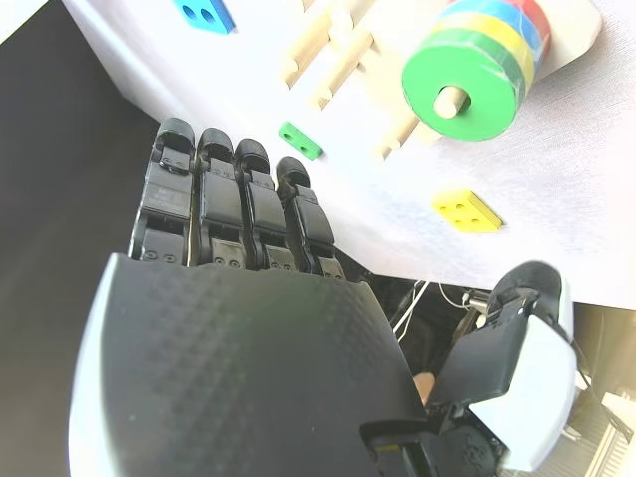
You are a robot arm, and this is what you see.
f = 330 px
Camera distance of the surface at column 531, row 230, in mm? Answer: 266 millimetres.
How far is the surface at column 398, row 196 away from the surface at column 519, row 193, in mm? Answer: Just about 131 millimetres.
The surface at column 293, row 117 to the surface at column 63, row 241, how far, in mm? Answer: The distance is about 550 millimetres.
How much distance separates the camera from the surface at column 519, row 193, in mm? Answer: Roughly 233 millimetres.
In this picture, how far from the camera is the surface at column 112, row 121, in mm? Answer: It's roughly 653 millimetres from the lens.
